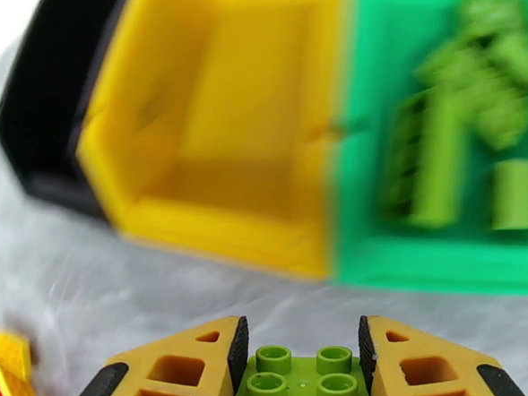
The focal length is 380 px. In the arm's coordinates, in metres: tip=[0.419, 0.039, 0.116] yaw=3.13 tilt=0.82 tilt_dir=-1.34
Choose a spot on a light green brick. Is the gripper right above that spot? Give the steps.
Light green brick: pixel (300, 383)
Going straight down, the gripper lands at: (308, 332)
Gap right in the picture ≈ 0.002 m
Gap up in the picture ≈ -0.009 m
Picture right, in the arm's axes = (cos(yaw), sin(yaw)) = (cos(3.13), sin(3.13)) = (-1.000, 0.012)
Picture up, in the arm's axes = (-sin(yaw), cos(yaw)) = (-0.012, -1.000)
Move = gap right × picture right + gap up × picture up = 0.002 × (-1.000, 0.012) + (-0.009) × (-0.012, -1.000) = (-0.002, 0.009) m
Target = tip + move = (0.419, 0.039) + (-0.002, 0.009) = (0.417, 0.048) m
Length of the move = √((-0.002)² + 0.009²) = 0.009 m
Lined up (within 0.02 m)? 0.009 < 0.02, so yes
